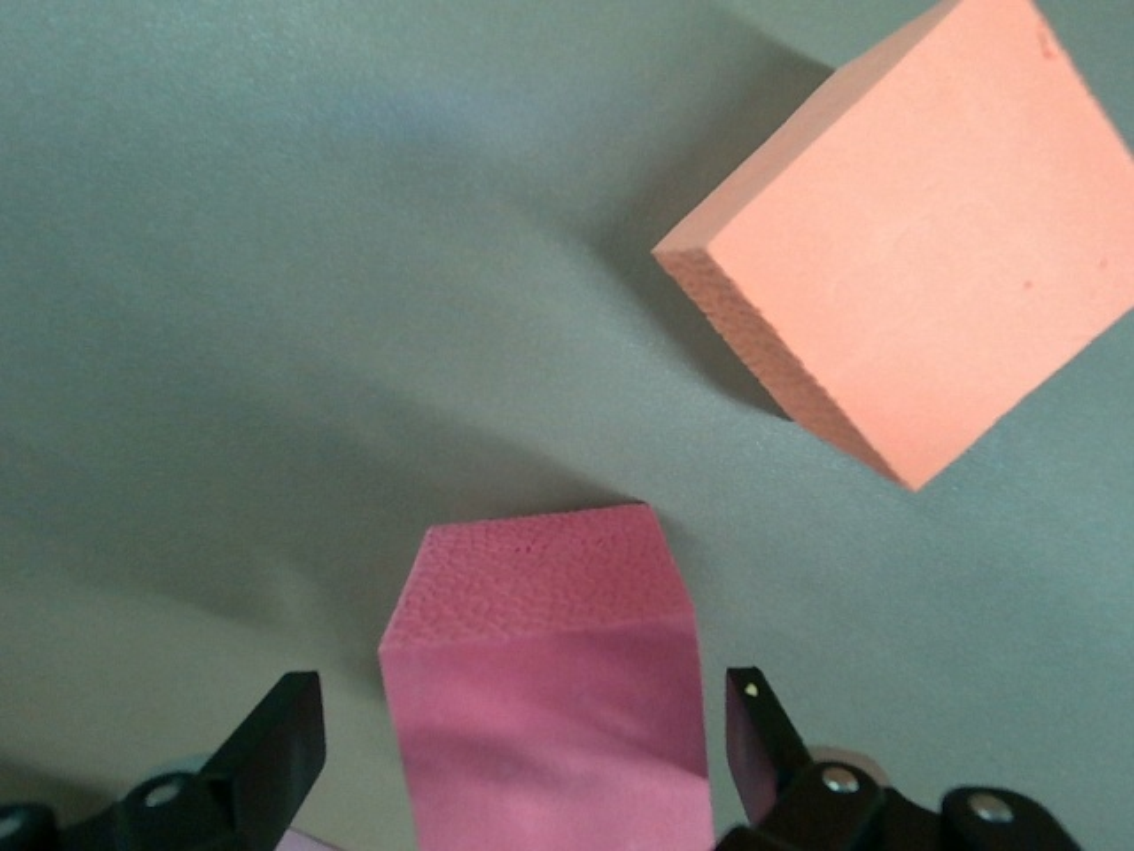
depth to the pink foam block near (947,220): 11.3 cm
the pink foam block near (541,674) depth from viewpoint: 12.7 cm
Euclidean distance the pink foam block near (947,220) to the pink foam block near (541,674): 10.6 cm
